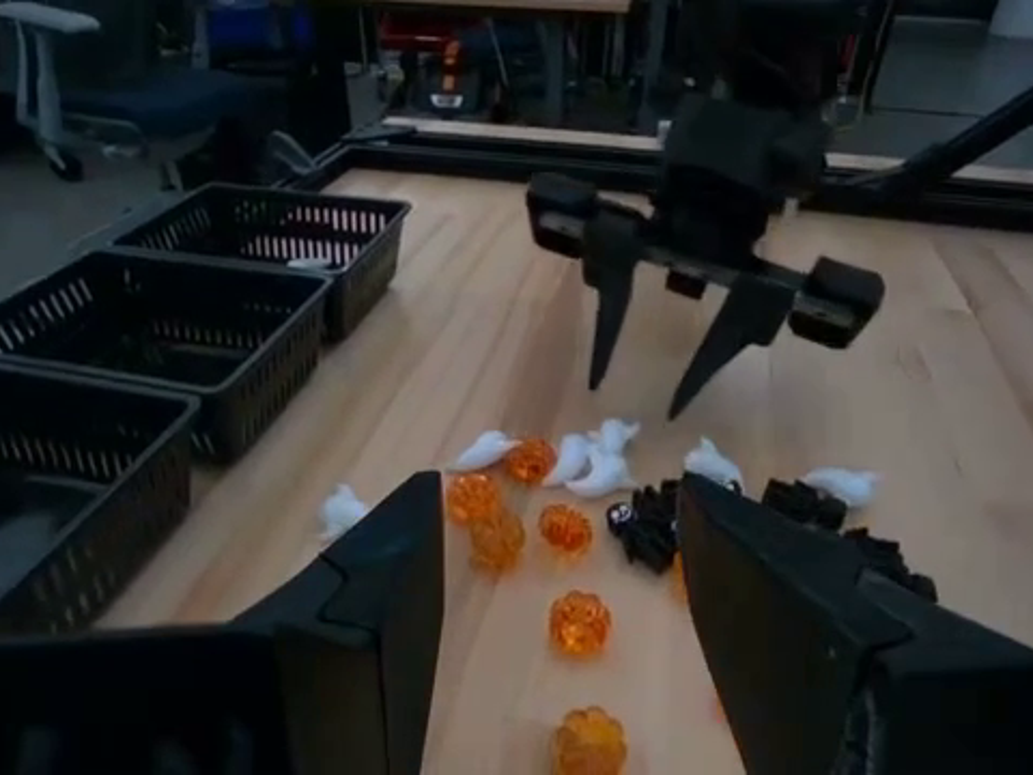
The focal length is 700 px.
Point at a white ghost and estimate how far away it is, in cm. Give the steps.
Position in the image: (491, 444)
Edges: (468, 470), (504, 433)
Size in the image = √((504 - 468)² + (470 - 433)²) = 52 px
Actual size ≈ 2.4 cm
Distance = focal length · actual size / size in the image = 700 · 2.4 / 52 = 32.3 cm
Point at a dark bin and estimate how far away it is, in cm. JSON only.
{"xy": [261, 227], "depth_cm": 48.8}
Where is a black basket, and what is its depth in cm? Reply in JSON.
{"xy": [194, 330], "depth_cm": 40.9}
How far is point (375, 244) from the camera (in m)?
0.413
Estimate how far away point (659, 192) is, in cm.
34.9
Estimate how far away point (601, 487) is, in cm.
30.9
